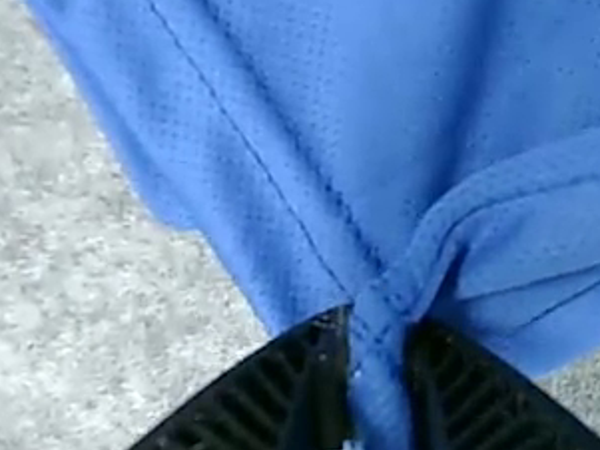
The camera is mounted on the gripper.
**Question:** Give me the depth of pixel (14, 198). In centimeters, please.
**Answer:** The camera is 15.3 centimetres from pixel (14, 198).

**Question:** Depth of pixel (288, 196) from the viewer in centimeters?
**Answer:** The camera is 13.3 centimetres from pixel (288, 196).

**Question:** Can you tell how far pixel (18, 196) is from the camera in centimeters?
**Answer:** Somewhere near 15.3 centimetres.

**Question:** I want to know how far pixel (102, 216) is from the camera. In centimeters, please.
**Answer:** The camera is 15.2 centimetres from pixel (102, 216).

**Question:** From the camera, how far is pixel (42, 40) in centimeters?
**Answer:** Close to 14.3 centimetres.

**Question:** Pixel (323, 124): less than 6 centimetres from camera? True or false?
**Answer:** false

